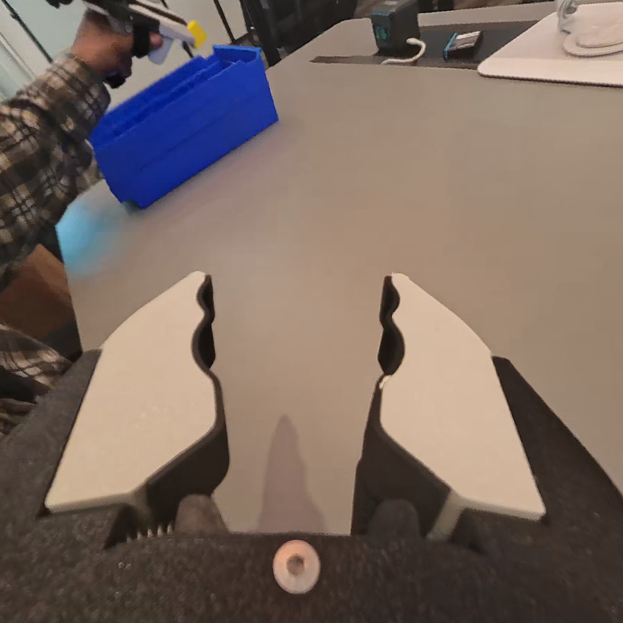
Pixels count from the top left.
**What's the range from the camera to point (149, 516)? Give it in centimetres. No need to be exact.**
Roughly 6 cm.

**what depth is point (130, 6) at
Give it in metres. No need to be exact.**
Roughly 0.49 m from the viewpoint.

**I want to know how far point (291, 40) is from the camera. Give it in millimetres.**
I'd estimate 2409 mm.

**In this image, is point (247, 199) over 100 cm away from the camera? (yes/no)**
no

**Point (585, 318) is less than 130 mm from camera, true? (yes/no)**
no

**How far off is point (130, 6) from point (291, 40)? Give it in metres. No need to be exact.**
About 2.35 m apart.

